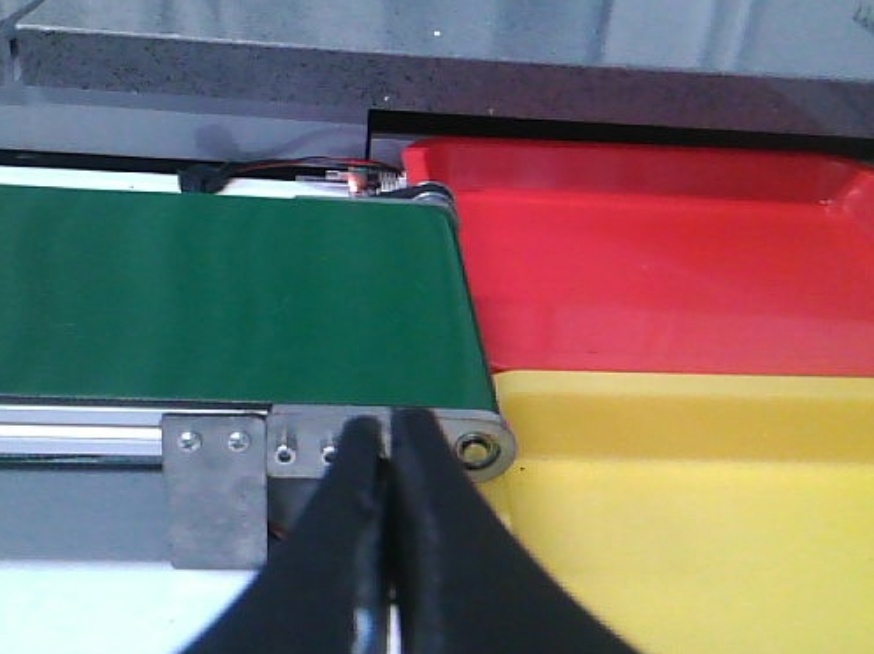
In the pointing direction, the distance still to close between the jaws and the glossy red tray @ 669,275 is 15 inches.
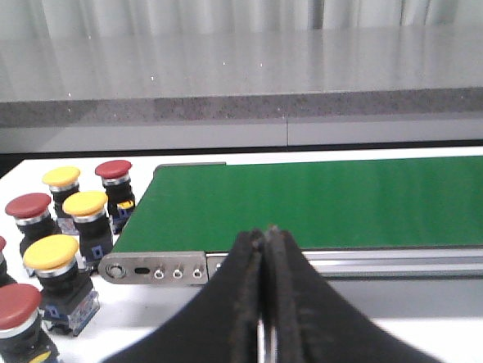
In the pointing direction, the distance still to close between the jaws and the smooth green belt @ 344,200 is 9 inches.
